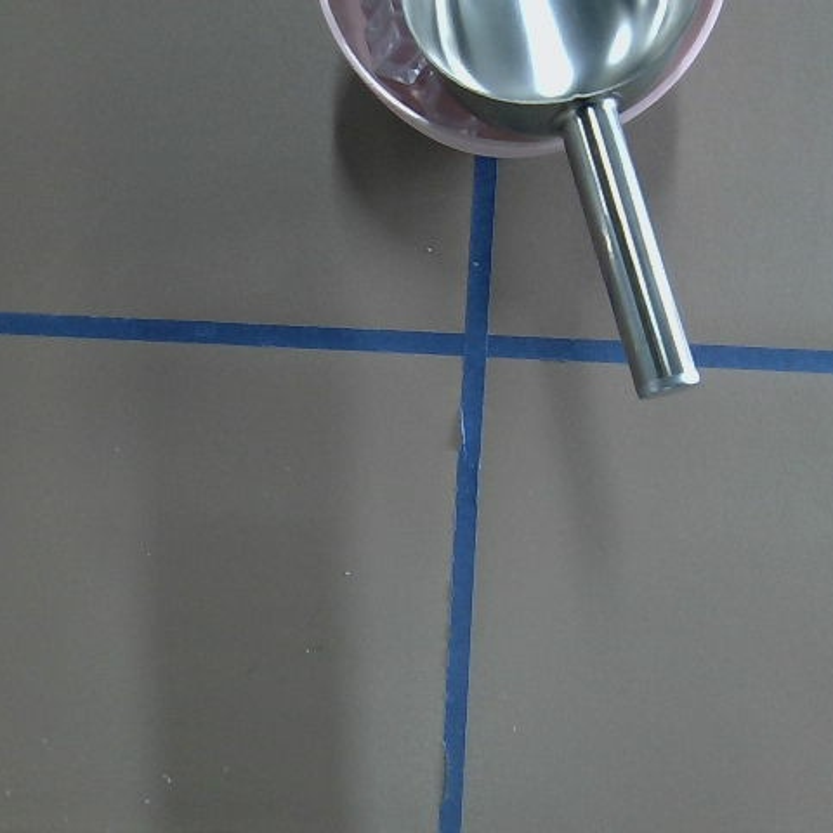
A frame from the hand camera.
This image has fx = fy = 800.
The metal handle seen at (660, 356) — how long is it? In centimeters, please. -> 9.4cm.
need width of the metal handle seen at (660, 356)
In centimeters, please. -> 1.7cm.
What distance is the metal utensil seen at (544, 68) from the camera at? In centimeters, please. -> 26.7cm.
